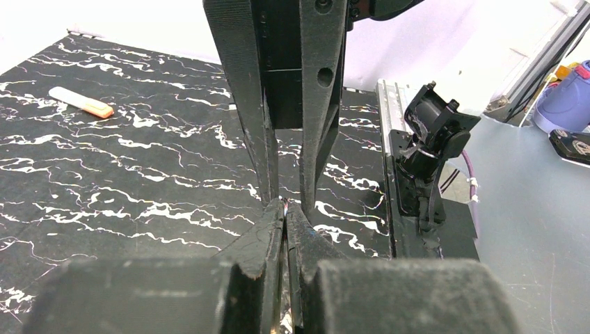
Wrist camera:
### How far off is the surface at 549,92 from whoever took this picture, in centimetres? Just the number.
67.2

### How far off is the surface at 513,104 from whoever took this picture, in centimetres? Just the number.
66.3

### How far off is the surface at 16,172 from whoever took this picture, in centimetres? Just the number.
39.9

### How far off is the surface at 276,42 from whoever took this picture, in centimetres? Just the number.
15.8

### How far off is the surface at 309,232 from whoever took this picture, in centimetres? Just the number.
9.9

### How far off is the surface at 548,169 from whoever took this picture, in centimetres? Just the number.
57.4

